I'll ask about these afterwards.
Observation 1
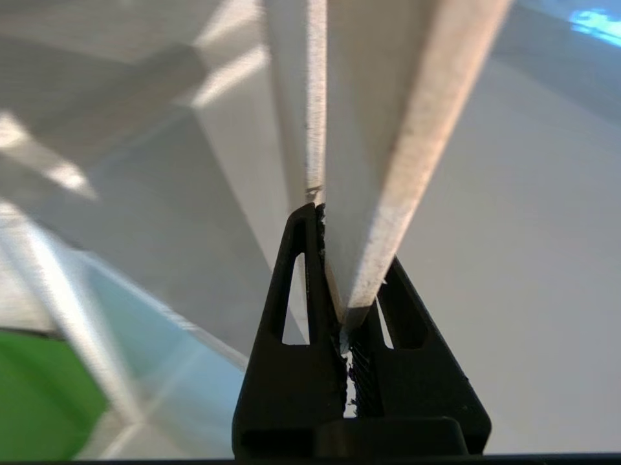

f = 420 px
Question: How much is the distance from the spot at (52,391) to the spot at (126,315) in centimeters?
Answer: Straight line: 15.0 cm.

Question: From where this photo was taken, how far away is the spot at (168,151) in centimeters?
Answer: 29.2 cm from the camera.

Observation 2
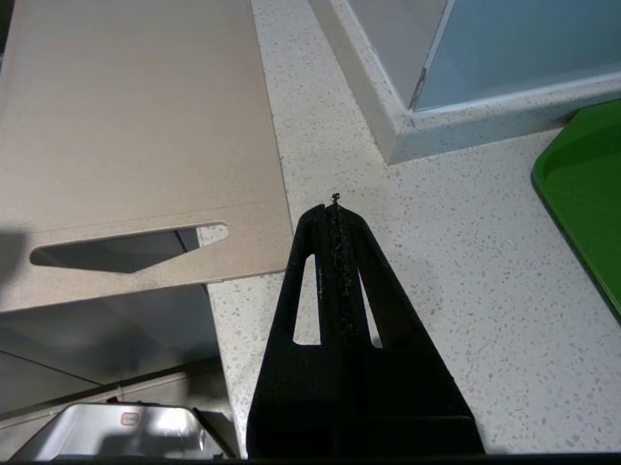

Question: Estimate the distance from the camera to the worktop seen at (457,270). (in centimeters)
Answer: Maybe 32.2 cm.

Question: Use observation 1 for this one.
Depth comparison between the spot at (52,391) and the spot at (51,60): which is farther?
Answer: The more distant is the spot at (52,391).

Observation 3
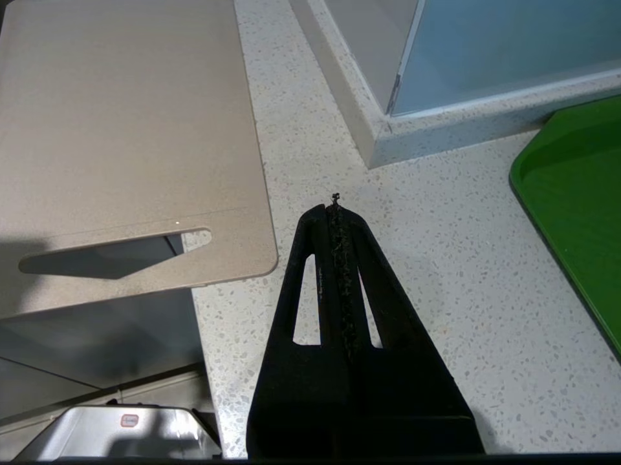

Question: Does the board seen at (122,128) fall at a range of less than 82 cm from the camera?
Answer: yes

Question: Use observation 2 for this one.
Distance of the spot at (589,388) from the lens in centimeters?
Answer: Close to 28.8 cm.

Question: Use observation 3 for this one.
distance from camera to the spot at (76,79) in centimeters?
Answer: I'd say 39.1 cm.

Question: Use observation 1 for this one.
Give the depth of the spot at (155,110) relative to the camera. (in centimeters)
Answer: It's roughly 30.4 cm from the lens.

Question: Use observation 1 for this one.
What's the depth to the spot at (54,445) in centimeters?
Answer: Its depth is about 34.1 cm.

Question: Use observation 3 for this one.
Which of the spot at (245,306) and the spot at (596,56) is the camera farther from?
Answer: I'd go with the spot at (596,56).

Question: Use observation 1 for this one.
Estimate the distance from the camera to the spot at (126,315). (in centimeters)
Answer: Its depth is about 25.4 cm.

